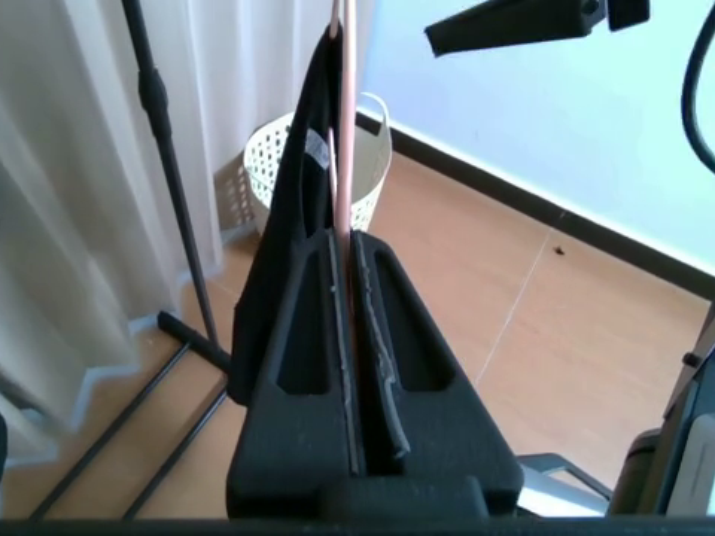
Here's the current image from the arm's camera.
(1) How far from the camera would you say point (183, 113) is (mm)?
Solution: 985 mm.
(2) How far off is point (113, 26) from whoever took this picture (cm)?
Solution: 78.6 cm.
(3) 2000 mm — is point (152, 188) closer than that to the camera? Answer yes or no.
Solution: Yes.
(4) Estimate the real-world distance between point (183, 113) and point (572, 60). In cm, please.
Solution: 101.2 cm.
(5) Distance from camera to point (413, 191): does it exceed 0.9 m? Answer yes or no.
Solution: Yes.
